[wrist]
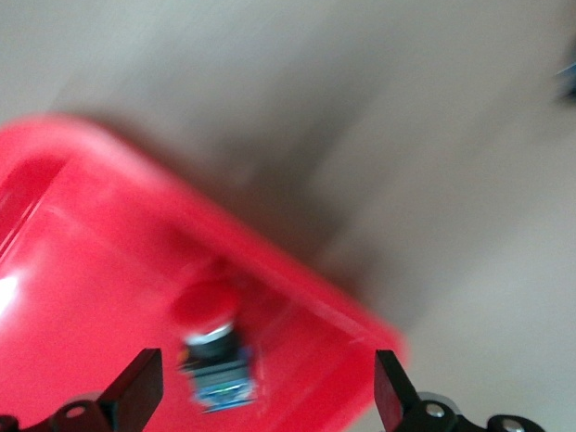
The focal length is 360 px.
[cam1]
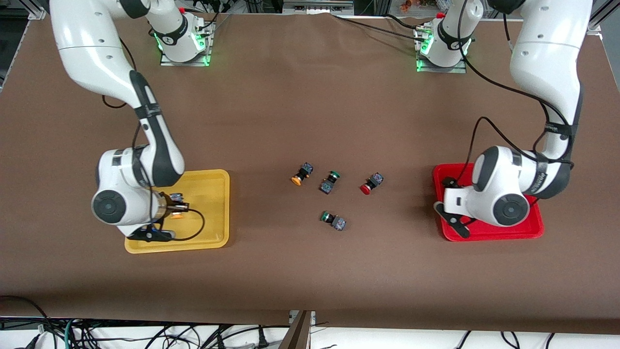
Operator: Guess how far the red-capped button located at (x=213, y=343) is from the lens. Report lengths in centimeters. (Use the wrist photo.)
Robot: 21.7 cm.
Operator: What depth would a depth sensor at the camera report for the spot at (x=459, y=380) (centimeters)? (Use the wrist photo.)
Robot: 30.7 cm.
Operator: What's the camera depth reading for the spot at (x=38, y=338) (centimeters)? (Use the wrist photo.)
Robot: 22.1 cm.
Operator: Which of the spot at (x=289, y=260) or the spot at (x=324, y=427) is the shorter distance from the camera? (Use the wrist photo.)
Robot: The spot at (x=289, y=260).
